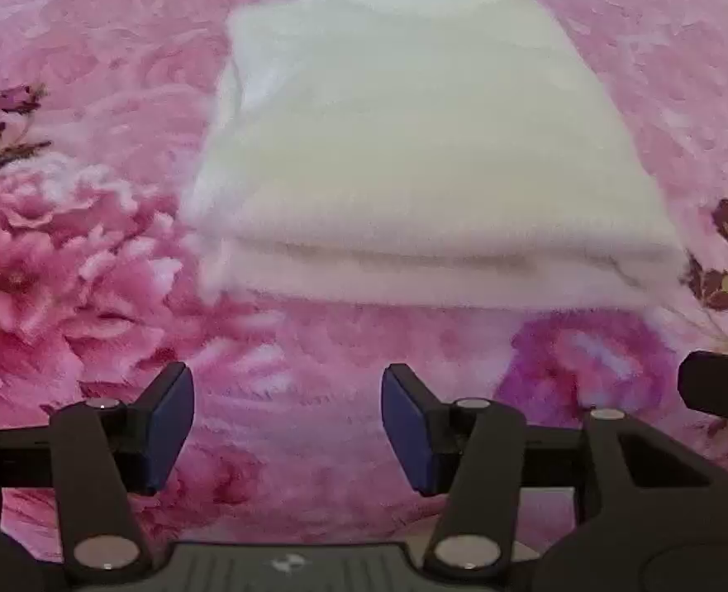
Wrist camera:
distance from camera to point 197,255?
Approximately 0.281 meters.

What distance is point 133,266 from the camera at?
0.283 meters from the camera.

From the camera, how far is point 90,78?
Close to 0.392 meters.

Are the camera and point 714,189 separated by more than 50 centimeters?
no

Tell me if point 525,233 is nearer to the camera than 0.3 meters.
yes

